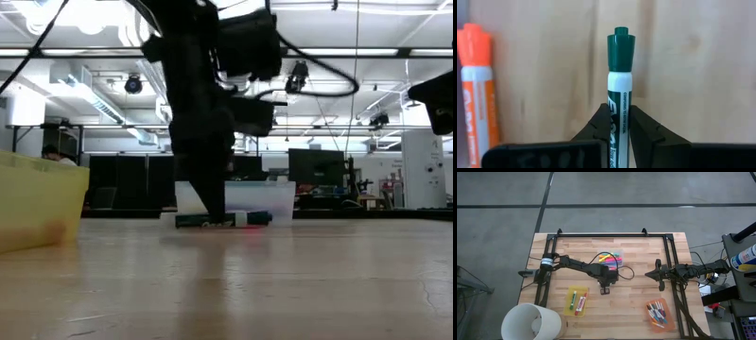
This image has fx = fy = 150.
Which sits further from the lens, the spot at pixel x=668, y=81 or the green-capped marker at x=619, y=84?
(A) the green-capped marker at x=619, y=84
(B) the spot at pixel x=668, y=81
(B)
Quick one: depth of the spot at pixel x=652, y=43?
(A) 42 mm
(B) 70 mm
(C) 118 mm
(C)
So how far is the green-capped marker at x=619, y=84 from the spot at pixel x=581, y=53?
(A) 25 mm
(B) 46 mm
(B)
